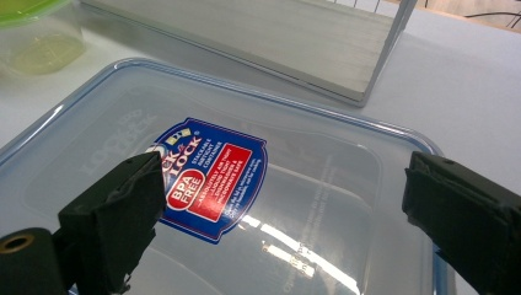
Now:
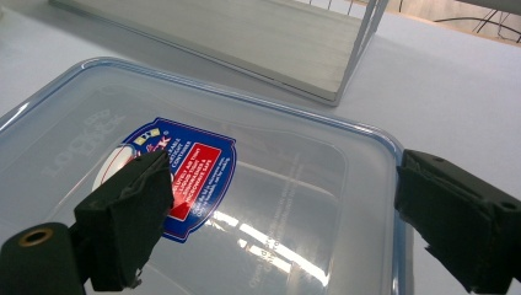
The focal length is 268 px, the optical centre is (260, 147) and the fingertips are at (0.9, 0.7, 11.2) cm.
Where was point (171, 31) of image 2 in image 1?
[198, 31]
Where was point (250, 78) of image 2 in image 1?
[275, 77]
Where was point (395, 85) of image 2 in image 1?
[425, 85]
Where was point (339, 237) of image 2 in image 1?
[374, 246]
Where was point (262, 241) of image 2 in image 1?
[294, 246]
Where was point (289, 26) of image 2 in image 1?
[314, 25]
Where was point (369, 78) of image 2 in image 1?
[397, 77]
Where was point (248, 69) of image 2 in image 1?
[273, 69]
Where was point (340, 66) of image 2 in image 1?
[368, 66]
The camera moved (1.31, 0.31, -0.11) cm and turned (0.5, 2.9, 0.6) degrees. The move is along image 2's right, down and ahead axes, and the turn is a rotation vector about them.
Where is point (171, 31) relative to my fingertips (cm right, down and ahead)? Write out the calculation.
Match in image 1: (198, 31)
Lens distortion: small
With the camera's turn undone = (198, 31) rotated by (-0.5, -2.9, -0.6) degrees = (183, 33)
Parallax in x = 183 − 171 = 12 px
Pixels from centre = 183 − 260 = -77 px
Depth = (focal length × move right − pixels from centre × move ahead) / parallax = (268 × 1.31 − (-77) × (-0.11)) / 12 = (351.08 − 8.47) / 12 = 342.61 / 12 = 28.6 cm
Right of the camera = (x − centre x) × depth / focal length = (171 − 260) × 28.6 / 268 = -9.5 cm
Down from the camera = (y − centre y) × depth / focal length = (31 − 147) × 28.6 / 268 = -12.4 cm
From the fingertips = (right, down, depth) − fingertips = (-9.5, -12.4, 28.6) − (0.9, 0.7, 11.2) = (-10.4, -13.1, 17.4) cm
Between the fingers? no
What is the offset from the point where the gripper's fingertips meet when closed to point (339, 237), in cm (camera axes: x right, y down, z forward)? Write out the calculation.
Match in image 1: (374, 246)
Lens distortion: small
With the camera's turn undone = (374, 246) rotated by (-0.5, -2.9, -0.6) degrees = (360, 246)
Parallax in x = 360 − 339 = 21 px
Pixels from centre = 360 − 260 = 100 px
Depth = (focal length × move right − pixels from centre × move ahead) / parallax = (268 × 1.31 − 100 × (-0.11)) / 21 = (351.08 − (-11)) / 21 = 362.08 / 21 = 17.2 cm
Right of the camera = (x − centre x) × depth / focal length = (339 − 260) × 17.2 / 268 = 5.1 cm
Down from the camera = (y − centre y) × depth / focal length = (237 − 147) × 17.2 / 268 = 5.8 cm
From the fingertips = (right, down, depth) − fingertips = (5.1, 5.8, 17.2) − (0.9, 0.7, 11.2) = (4.2, 5.1, 6.0) cm
Between the fingers? no
